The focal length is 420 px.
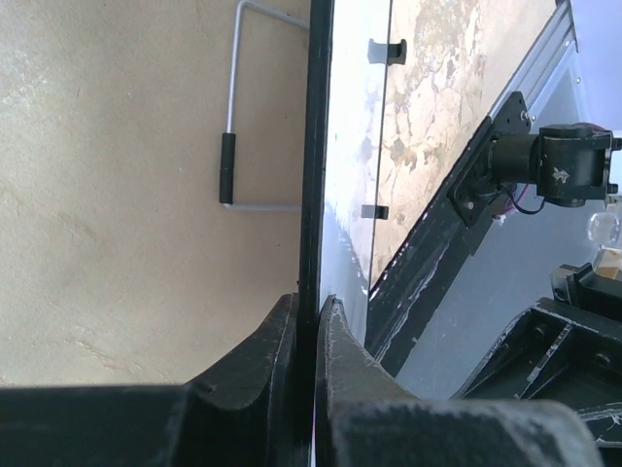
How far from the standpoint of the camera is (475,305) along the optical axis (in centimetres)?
59.8

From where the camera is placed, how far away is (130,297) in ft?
0.967

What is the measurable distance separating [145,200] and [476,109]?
1.389 feet

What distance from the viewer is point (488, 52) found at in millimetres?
519

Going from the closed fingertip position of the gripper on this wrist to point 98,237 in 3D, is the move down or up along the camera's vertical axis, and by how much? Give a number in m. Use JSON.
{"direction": "up", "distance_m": 0.023}

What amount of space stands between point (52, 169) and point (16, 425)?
261mm

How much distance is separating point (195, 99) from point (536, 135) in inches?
15.91

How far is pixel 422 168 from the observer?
0.474m

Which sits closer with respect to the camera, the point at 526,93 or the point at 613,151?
the point at 613,151

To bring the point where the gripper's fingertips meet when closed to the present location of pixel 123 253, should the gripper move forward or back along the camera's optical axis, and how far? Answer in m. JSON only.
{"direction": "forward", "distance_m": 0.139}

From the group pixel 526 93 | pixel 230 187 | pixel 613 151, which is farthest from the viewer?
pixel 526 93

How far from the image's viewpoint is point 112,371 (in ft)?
0.971

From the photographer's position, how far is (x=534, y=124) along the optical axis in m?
0.614

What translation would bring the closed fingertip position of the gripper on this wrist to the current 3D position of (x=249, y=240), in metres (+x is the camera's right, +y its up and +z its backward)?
(-0.050, 0.020, -0.199)

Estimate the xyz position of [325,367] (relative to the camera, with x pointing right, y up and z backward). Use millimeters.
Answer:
(3, -28, -87)

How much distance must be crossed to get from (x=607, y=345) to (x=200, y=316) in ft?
0.881

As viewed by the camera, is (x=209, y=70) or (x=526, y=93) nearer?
(x=209, y=70)

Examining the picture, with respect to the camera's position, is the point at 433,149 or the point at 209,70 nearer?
the point at 209,70

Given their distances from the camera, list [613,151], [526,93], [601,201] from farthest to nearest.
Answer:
[601,201] > [526,93] > [613,151]

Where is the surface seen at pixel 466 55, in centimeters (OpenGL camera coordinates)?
(18.8, 21.3, -49.1)

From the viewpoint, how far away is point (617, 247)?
2.826 feet

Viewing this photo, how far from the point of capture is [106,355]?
292 mm

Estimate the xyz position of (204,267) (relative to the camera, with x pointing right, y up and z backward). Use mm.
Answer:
(-81, -26, -326)

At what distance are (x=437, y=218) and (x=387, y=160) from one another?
0.384ft

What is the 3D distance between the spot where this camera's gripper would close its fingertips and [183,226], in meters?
0.189

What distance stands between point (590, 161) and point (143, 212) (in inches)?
17.10

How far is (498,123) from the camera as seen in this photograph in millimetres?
543
